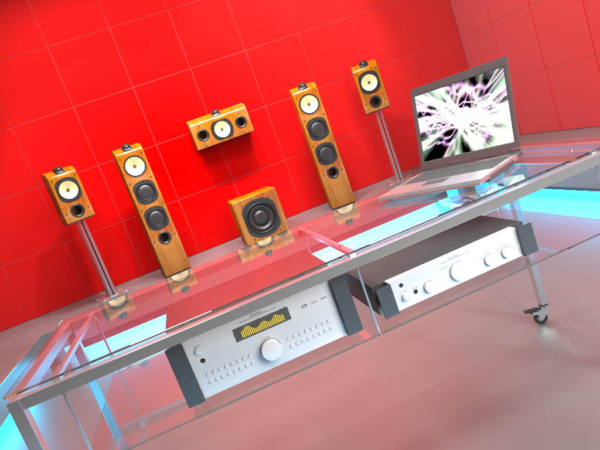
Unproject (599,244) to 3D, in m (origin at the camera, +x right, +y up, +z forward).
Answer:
(1.40, -0.09, 2.44)

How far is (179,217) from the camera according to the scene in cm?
450

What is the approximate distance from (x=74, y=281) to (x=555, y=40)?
13.9 ft

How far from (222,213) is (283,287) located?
352cm

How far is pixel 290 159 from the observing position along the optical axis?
15.3 ft

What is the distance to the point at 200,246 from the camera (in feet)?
15.0

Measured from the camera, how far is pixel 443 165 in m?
1.67

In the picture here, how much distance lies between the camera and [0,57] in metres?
4.07

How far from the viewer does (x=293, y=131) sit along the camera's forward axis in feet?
15.3

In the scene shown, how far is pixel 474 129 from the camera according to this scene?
1577 millimetres

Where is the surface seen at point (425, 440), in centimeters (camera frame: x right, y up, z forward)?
(37, -64, 154)

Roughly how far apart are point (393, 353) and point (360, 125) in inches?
120

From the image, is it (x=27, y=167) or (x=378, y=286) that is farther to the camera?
(x=27, y=167)

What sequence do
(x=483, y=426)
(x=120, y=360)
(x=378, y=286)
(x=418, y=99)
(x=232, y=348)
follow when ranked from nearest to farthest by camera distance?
(x=120, y=360) < (x=232, y=348) < (x=378, y=286) < (x=483, y=426) < (x=418, y=99)

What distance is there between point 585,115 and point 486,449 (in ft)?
10.7

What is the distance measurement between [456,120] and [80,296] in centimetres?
373

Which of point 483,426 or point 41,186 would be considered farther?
point 41,186

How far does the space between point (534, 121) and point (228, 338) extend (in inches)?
159

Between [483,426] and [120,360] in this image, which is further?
[483,426]

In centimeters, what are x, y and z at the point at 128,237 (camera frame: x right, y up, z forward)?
(-146, -10, 442)

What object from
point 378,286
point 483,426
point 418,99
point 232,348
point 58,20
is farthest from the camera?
point 58,20

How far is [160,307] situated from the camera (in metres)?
1.28

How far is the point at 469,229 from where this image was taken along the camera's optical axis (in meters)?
1.41
